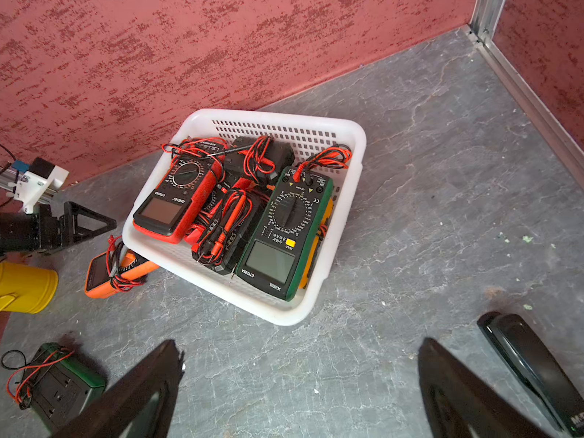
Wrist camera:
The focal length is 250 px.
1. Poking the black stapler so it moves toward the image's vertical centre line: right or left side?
Right
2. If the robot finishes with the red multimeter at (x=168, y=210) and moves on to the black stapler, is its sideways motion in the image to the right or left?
Right
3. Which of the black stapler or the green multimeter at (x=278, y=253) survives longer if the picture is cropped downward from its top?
The black stapler
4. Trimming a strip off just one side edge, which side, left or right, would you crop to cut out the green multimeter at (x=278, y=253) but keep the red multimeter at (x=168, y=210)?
Right
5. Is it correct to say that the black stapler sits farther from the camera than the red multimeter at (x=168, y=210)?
No
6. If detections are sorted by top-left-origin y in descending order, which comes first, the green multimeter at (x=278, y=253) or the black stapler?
The black stapler
